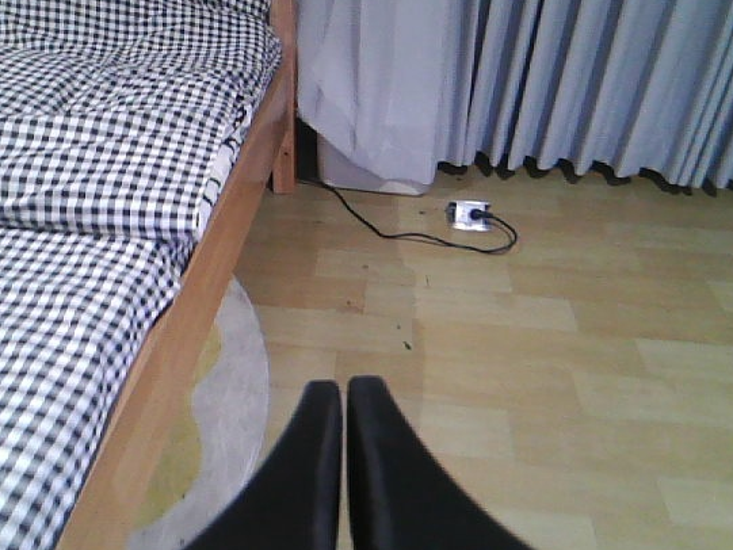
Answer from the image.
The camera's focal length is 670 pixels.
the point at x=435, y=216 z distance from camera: 1.96 meters.
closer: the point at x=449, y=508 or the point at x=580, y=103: The point at x=449, y=508.
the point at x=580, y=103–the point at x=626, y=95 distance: 0.13 meters.
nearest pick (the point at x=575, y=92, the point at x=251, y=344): The point at x=251, y=344.
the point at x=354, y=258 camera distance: 1.77 meters.
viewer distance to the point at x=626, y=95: 2.02 meters.
